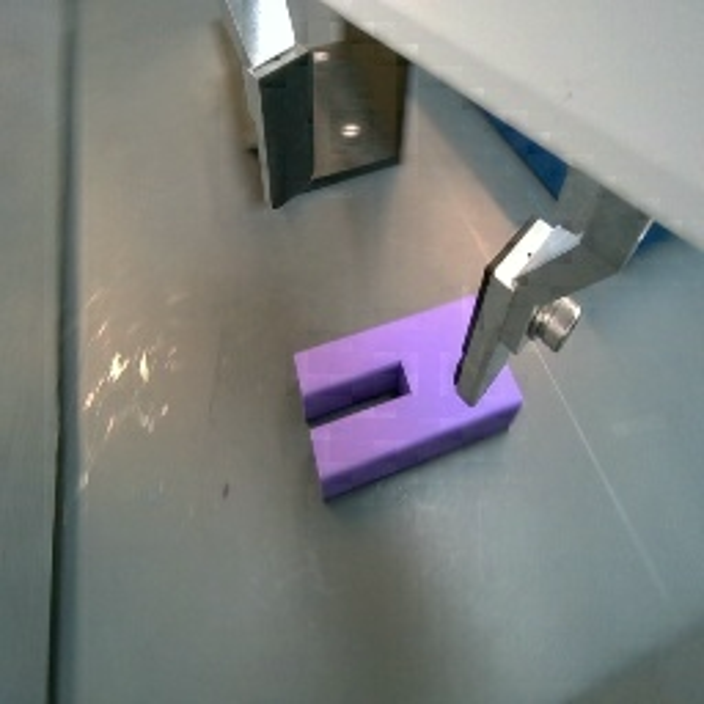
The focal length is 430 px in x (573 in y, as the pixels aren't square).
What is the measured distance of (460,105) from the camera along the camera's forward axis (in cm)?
33.6

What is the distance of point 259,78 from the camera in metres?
0.135

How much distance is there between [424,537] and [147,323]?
0.574 ft

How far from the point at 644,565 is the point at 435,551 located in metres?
0.094

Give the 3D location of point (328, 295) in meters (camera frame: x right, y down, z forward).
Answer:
(-0.009, -0.026, 0.255)

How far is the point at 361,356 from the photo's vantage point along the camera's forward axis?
0.214 meters

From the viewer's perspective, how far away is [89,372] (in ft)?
0.760

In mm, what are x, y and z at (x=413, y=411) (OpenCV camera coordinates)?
(33, 20, 201)

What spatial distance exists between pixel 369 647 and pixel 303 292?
0.480 ft

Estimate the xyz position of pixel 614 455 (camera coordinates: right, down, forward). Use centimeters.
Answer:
(13.6, 3.8, 21.5)

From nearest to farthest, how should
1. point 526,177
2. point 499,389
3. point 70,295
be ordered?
point 499,389 → point 70,295 → point 526,177

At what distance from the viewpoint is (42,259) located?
0.799ft

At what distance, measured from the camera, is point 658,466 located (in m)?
0.212

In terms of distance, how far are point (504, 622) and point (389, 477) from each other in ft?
0.222

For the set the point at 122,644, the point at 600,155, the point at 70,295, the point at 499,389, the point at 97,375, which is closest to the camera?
the point at 600,155

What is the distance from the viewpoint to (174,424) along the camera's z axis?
21.9 cm

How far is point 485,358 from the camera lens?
0.119m

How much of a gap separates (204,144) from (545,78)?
0.294m

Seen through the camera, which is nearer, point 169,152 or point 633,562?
point 633,562

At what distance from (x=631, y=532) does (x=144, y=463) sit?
0.233m

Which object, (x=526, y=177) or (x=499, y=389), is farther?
(x=526, y=177)

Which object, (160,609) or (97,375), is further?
(97,375)

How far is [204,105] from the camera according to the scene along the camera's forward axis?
33.3cm
